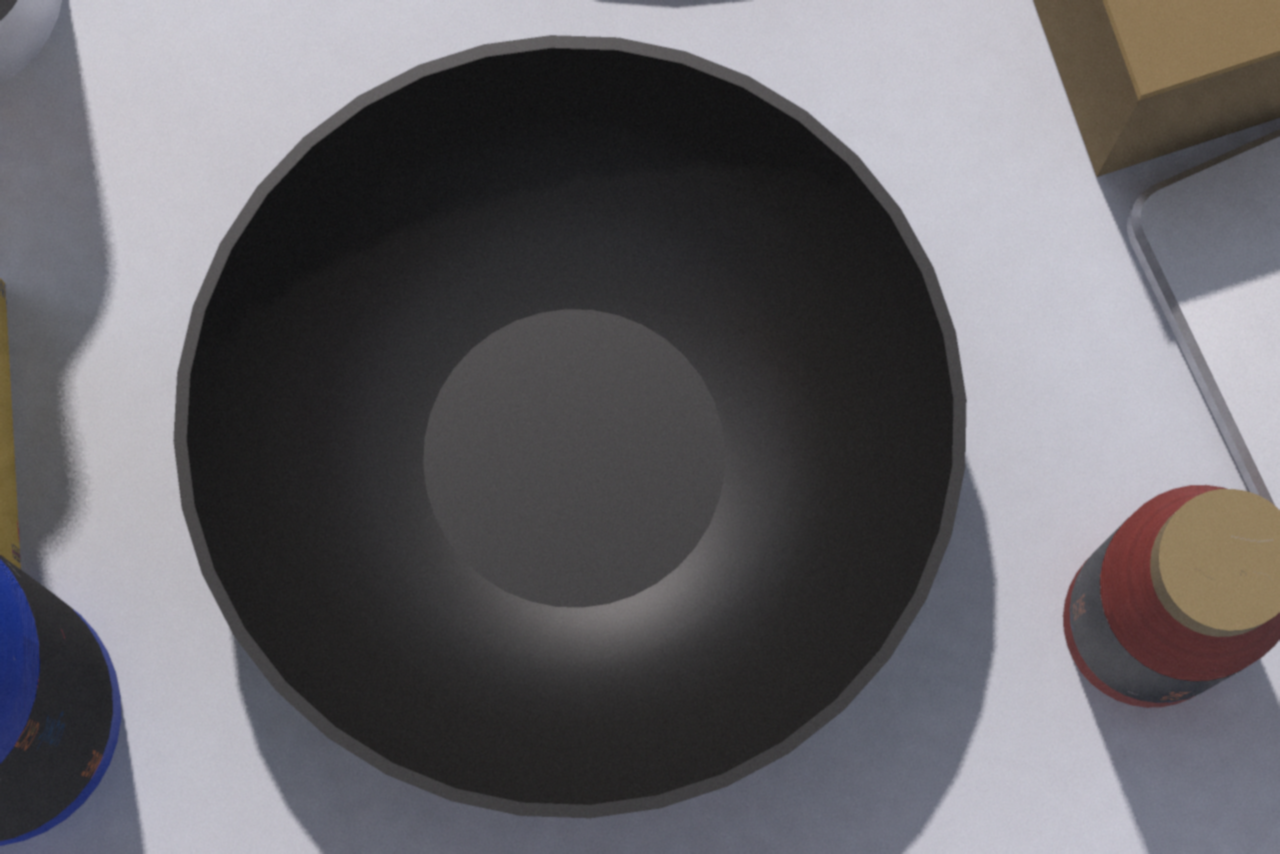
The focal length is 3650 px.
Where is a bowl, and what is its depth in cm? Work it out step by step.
Position in the image: (570, 426)
Endpoints: (204, 280), (936, 573)
Span in the image = sqrt((936 - 204)**2 + (573 - 280)**2) = 788 px
Physical span ~ 18.0 cm
Depth = focal length * physical span / span in the image = 3650 * 18.0 / 788 = 83.4 cm
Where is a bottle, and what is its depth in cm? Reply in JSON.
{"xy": [1178, 596], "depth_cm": 76.6}
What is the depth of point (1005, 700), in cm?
88.3
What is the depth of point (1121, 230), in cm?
90.1
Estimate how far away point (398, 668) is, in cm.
86.3
